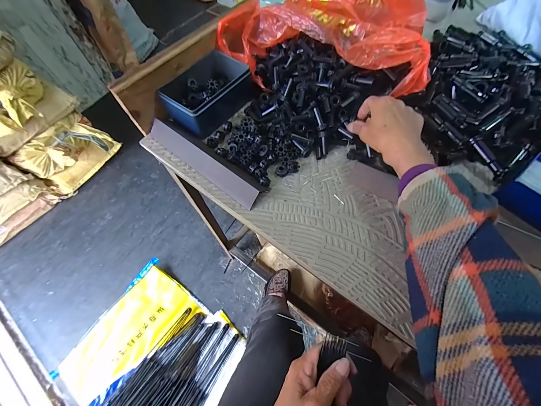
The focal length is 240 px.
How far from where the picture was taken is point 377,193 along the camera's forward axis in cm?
37.2

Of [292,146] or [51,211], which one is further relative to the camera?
[51,211]

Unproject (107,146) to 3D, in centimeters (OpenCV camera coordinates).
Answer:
(-89.9, -31.4, 134.1)

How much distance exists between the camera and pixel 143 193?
1402mm

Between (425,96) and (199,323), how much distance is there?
107.7 centimetres

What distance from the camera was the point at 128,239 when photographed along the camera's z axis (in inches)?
49.23

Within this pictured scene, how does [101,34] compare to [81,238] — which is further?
[101,34]

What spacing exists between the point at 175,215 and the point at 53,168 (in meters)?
0.70

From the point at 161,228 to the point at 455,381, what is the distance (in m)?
1.30

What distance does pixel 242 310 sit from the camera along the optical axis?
1.05 metres

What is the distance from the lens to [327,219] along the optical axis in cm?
35.3

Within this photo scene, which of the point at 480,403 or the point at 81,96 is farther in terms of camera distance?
the point at 81,96

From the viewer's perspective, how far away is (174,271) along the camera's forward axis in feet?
3.72

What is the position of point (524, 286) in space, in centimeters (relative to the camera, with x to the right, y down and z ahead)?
(20.4, 6.7, 19.3)

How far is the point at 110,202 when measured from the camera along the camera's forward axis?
4.675 ft

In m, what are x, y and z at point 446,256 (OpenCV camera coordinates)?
(0.164, 0.050, 0.224)

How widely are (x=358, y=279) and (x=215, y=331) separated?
0.89m

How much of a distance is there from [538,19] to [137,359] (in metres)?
1.55

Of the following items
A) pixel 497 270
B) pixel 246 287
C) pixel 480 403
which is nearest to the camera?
pixel 480 403

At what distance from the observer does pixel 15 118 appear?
1032 millimetres

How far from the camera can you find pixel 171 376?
93.5 centimetres

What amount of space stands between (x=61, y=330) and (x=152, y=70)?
126.9 cm

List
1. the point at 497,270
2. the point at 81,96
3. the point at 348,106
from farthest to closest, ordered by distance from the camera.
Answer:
the point at 81,96, the point at 348,106, the point at 497,270
